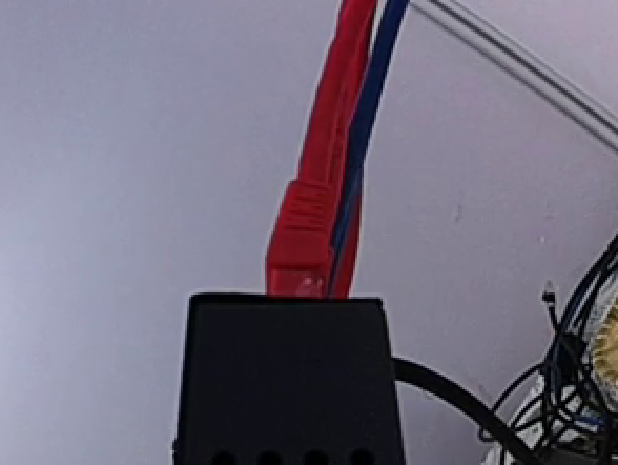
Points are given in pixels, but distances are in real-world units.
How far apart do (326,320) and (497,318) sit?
79.2 centimetres

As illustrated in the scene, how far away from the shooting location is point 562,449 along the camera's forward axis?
1.991 feet

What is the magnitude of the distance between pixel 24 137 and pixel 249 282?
0.33 m

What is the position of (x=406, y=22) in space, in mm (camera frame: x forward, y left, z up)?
(844, -120, 256)

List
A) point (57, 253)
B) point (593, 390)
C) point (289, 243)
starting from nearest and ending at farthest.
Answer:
point (289, 243) → point (593, 390) → point (57, 253)

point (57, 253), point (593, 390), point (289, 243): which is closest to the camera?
point (289, 243)

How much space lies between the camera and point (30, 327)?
0.82 meters

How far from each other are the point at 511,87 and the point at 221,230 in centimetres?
39.5

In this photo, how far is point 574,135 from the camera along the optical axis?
0.85 m

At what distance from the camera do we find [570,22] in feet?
2.26

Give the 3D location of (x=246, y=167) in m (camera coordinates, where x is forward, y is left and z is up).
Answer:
(0.837, 0.073, 0.076)

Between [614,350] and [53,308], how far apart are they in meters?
0.62

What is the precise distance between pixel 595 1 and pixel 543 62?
20.7 centimetres

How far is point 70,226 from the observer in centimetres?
82.4

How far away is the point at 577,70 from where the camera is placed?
31.16 inches

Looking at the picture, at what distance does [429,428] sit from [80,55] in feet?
2.02

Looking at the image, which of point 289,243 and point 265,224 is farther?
point 265,224

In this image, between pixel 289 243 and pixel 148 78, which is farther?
pixel 148 78

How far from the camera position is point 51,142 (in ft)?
2.69

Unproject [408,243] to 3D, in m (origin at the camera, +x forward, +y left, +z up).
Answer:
(0.846, -0.118, -0.013)

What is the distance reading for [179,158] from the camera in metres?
0.83

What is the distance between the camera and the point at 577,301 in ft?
2.48

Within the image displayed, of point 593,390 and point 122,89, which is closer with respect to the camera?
point 593,390
